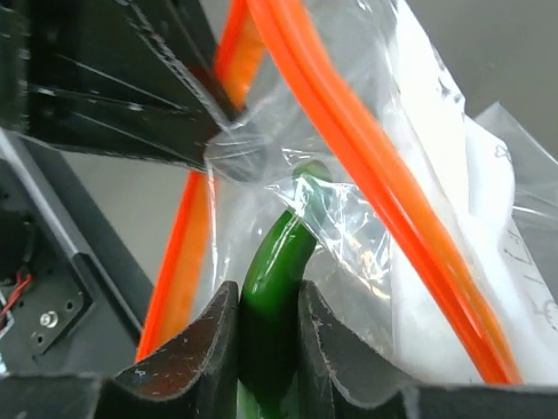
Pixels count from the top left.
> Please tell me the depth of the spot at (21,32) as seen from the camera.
11.4 cm
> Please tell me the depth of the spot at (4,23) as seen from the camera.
11.2 cm
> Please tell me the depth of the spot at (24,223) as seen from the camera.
39.0 cm
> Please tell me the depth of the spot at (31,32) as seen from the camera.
11.7 cm
